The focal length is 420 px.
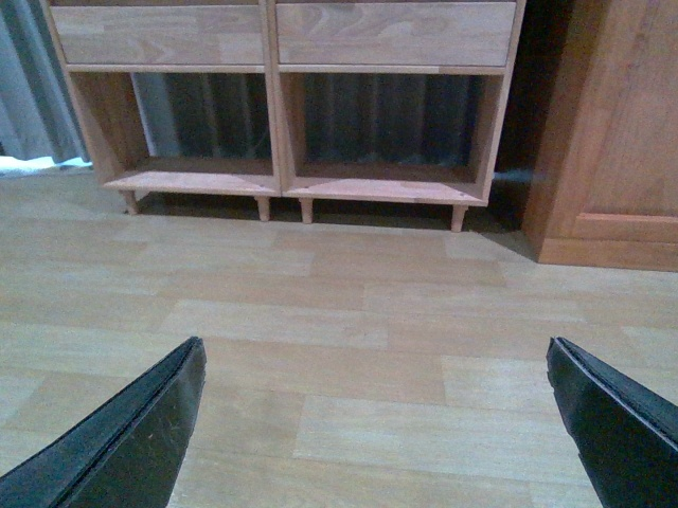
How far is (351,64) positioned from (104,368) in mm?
849

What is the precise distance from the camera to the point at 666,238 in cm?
101.3

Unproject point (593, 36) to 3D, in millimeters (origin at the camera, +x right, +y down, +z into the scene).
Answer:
(521, -454, 852)

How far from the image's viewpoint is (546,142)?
1.050m

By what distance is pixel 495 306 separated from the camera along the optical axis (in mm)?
931

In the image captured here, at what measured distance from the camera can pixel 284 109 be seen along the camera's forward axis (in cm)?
112.0

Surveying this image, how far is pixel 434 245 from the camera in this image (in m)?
1.140

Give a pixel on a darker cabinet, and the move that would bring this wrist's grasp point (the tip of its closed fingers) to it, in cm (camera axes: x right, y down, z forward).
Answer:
(620, 127), offset (60.7, -30.9, 81.2)

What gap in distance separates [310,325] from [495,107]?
0.711m

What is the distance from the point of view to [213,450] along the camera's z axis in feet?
2.079

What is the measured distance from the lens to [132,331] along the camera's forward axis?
864 mm

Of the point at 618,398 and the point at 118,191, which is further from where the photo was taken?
the point at 118,191

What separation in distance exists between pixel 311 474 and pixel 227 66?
3.057 feet

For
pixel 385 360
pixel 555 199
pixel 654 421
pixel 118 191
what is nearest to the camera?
pixel 654 421

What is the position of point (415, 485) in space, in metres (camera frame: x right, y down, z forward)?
(0.109, 0.319, 0.589)

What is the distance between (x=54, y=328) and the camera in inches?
34.28

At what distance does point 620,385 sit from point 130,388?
94 mm

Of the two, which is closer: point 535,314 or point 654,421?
point 654,421
